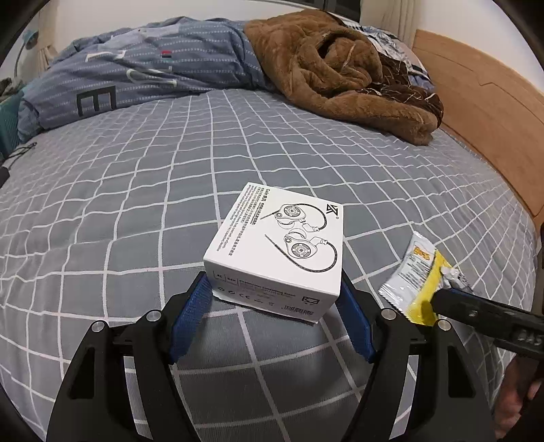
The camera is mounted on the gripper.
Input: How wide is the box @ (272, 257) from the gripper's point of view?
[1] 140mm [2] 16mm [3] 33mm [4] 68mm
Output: 4
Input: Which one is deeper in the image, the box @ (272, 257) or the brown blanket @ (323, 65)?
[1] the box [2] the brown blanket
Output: 2
